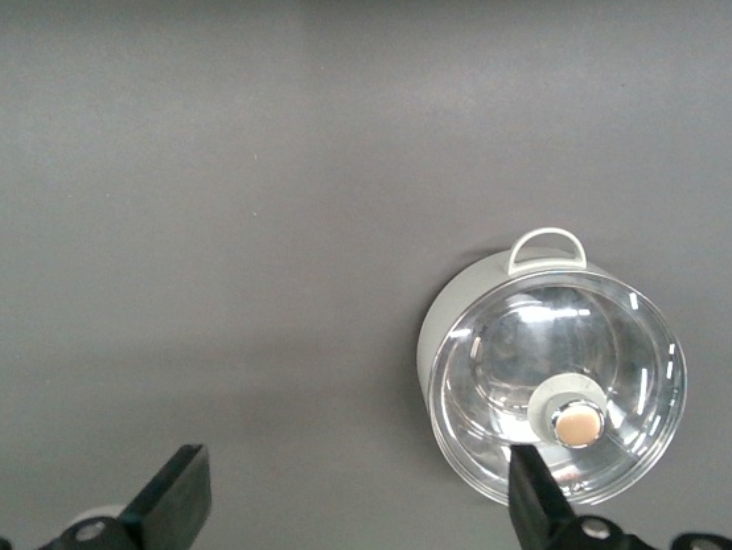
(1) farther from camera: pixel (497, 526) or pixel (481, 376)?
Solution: Pixel (497, 526)
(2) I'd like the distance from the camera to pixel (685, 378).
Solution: Around 48.5 cm
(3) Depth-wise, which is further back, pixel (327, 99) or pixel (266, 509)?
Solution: Pixel (266, 509)
